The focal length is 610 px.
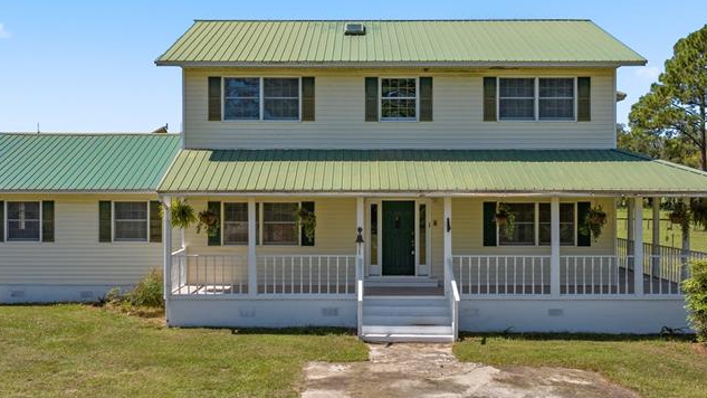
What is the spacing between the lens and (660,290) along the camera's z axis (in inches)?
543

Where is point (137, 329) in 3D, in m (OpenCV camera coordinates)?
(-4.73, 2.85, 13.36)

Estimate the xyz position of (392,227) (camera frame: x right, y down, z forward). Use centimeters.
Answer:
(97, 70, 1527)

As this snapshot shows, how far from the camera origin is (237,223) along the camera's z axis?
50.1 ft

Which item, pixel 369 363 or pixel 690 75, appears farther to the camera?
pixel 690 75

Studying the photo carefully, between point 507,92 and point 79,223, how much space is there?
11.8m

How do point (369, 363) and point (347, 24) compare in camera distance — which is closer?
point (369, 363)

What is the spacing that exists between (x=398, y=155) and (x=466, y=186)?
2299 millimetres

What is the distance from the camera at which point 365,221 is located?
15161 mm

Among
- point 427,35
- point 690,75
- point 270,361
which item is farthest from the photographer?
point 690,75

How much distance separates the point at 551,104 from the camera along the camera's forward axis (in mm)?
15736

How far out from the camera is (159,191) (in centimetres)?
1303

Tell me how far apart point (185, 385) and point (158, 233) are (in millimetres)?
7501

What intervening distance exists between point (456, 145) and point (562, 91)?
3.08 m

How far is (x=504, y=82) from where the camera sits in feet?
51.5

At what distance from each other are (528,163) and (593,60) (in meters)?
3.16

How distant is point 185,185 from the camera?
13.4 m

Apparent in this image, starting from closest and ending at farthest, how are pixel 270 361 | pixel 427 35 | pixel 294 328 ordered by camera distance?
1. pixel 270 361
2. pixel 294 328
3. pixel 427 35

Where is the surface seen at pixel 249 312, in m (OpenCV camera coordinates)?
(-2.32, 2.52, 13.62)

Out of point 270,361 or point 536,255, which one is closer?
point 270,361

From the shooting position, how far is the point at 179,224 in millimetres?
13695

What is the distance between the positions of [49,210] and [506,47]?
12977 millimetres

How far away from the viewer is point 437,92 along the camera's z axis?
15613 mm
